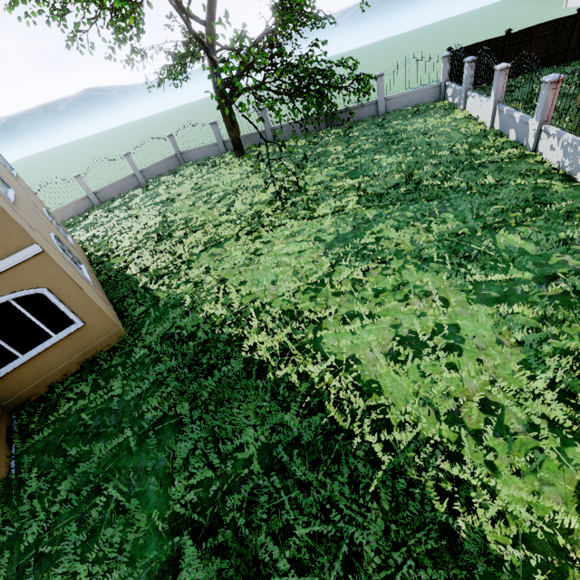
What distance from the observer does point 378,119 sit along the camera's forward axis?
1808 centimetres

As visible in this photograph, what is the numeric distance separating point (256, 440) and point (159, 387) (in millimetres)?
2822

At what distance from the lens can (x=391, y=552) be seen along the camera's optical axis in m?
3.86

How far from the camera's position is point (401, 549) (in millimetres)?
3809

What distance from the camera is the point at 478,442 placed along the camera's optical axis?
4.68 m

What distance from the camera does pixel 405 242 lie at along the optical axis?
8.67 metres

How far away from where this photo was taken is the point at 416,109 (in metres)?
17.8

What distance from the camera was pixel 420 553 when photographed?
375cm

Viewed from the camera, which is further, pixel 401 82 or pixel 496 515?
pixel 401 82

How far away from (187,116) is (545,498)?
200 ft

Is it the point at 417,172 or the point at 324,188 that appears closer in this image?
the point at 417,172

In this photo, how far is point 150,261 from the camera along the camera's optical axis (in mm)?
11992

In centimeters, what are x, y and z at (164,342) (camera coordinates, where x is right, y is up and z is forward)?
(-348, -144, 804)

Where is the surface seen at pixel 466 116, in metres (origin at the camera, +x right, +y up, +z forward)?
(9.06, 8.92, 14.90)

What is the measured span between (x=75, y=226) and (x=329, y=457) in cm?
2065

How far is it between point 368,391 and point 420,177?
29.8 feet

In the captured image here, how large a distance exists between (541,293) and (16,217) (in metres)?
11.9

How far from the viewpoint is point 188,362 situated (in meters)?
7.18

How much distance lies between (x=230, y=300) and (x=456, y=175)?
927 centimetres

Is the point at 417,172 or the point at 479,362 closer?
the point at 479,362

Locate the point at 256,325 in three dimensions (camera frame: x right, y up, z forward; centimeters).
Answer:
(-89, -94, 758)

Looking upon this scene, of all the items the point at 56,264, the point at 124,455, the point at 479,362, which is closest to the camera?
the point at 479,362

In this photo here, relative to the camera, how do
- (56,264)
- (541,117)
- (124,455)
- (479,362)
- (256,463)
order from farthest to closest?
(541,117)
(56,264)
(124,455)
(479,362)
(256,463)
